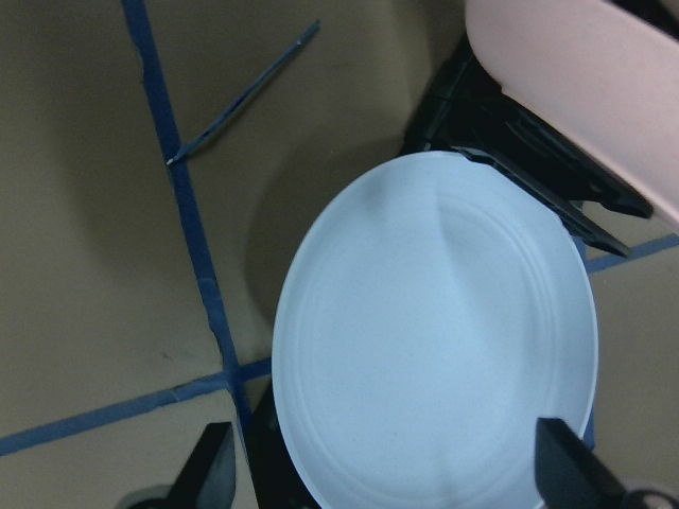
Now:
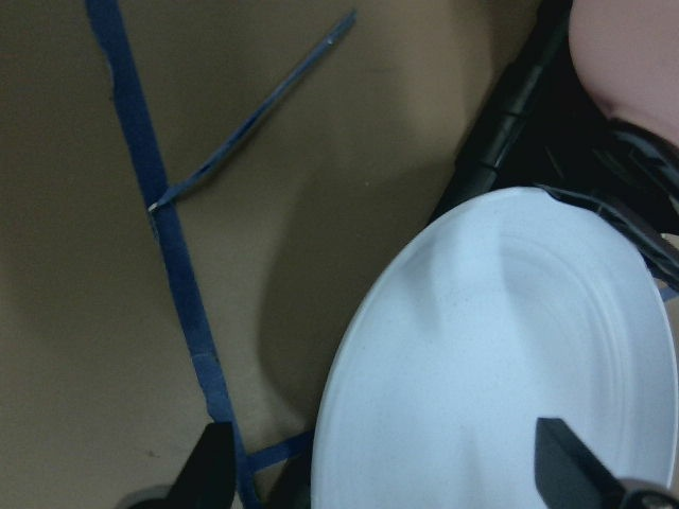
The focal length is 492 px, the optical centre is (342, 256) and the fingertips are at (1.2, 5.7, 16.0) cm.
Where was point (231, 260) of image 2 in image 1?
[228, 206]
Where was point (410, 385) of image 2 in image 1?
[355, 302]
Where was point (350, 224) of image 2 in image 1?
[319, 183]
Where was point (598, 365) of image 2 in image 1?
[530, 310]
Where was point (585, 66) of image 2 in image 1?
[477, 55]
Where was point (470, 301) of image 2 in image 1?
[412, 244]
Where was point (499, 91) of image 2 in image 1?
[436, 82]
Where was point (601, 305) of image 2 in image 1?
[529, 259]
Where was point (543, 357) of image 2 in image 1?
[477, 296]
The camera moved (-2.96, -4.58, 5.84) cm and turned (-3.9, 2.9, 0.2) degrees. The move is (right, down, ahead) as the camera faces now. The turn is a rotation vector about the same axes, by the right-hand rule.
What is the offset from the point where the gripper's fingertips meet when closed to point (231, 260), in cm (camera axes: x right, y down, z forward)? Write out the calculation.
In image 1: (228, 206)
Lens distortion: small
Without the rotation = (228, 206) rotated by (3.9, -2.9, -0.2) degrees = (200, 171)
Shift in y = 171 - 260 = -89 px
Pixels from centre = 171 - 256 = -85 px
Depth = (focal length * move down - pixels from centre * move ahead) / shift = (492 * (-4.58) - (-85) * 5.84) / (-89) = (-2253.36 - (-496.4)) / (-89) = -1756.96 / (-89) = 19.7 cm
Right of the camera = (x - centre x) * depth / focal length = (231 - 342) * 19.7 / 492 = -4.4 cm
Down from the camera = (y - centre y) * depth / focal length = (260 - 256) * 19.7 / 492 = 0.2 cm
From the fingertips = (right, down, depth) - fingertips = (-4.4, 0.2, 19.7) - (1.2, 5.7, 16.0) = (-5.6, -5.5, 3.7) cm
Between the fingers? no
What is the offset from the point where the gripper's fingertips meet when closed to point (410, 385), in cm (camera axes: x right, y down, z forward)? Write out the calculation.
In image 1: (355, 302)
Lens distortion: small
Without the rotation = (355, 302) rotated by (3.9, -2.9, -0.2) degrees = (330, 268)
Shift in y = 268 - 385 = -117 px
Pixels from centre = 268 - 256 = 12 px
Depth = (focal length * move down - pixels from centre * move ahead) / shift = (492 * (-4.58) - 12 * 5.84) / (-117) = (-2253.36 - 70.08) / (-117) = -2323.44 / (-117) = 19.9 cm
Right of the camera = (x - centre x) * depth / focal length = (410 - 342) * 19.9 / 492 = 2.8 cm
Down from the camera = (y - centre y) * depth / focal length = (385 - 256) * 19.9 / 492 = 5.2 cm
From the fingertips = (right, down, depth) - fingertips = (2.8, 5.2, 19.9) - (1.2, 5.7, 16.0) = (1.6, -0.5, 3.9) cm
Between the fingers? no
